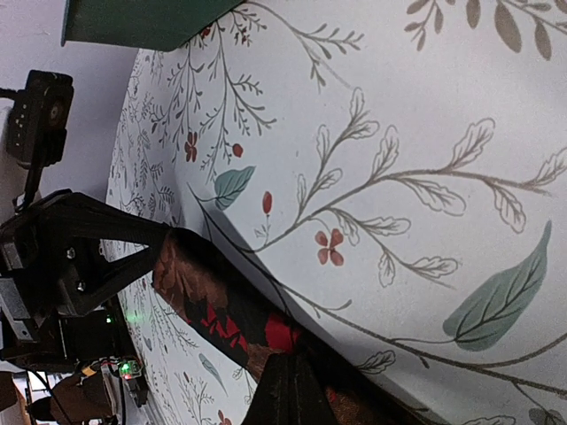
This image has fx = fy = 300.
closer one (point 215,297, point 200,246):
Point 215,297.
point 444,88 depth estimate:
6.3 centimetres.
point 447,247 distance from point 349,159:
3.7 centimetres.
